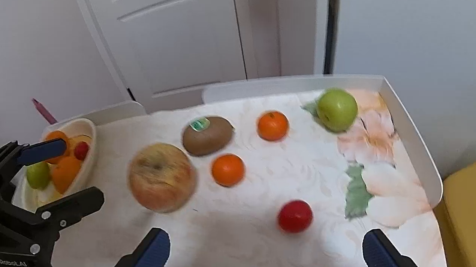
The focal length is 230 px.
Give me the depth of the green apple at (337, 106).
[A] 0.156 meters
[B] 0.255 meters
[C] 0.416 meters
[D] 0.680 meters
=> [B]
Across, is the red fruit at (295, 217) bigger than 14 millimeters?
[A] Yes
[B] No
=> [A]
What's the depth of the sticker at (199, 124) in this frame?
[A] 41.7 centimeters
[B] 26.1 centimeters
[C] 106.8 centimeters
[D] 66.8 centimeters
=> [B]
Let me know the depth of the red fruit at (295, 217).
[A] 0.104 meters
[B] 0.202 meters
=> [B]
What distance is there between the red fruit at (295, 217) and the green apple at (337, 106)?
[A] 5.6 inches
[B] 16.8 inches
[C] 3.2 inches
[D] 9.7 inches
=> [A]
